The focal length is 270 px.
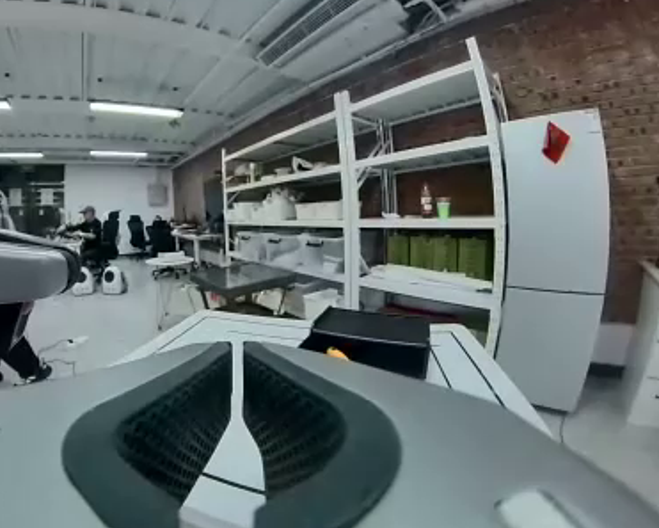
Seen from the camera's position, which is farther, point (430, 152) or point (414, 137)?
point (414, 137)

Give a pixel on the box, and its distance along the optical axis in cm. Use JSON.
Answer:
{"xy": [386, 342], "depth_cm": 58.9}

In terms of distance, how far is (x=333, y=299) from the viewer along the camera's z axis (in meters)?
2.415

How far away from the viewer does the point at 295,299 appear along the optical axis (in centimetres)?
252.8

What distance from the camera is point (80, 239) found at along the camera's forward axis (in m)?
3.006

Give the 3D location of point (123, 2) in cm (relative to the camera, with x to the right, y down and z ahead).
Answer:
(-151.3, -212.1, 108.3)

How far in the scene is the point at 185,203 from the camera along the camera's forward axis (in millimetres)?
5134

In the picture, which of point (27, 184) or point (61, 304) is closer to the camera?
point (61, 304)

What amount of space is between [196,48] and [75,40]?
1.312 metres

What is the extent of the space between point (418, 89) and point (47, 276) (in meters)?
2.021

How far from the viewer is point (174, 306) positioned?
2.986m

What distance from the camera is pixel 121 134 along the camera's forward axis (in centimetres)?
398.6

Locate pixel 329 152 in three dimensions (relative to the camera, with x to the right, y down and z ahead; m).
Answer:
(0.047, -1.254, 2.952)

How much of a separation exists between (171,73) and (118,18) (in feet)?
4.261

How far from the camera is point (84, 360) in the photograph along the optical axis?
1.535 m

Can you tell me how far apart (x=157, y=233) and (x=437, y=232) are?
480.1 cm

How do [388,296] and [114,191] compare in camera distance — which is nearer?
[388,296]

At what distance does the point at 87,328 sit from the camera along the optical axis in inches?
78.91
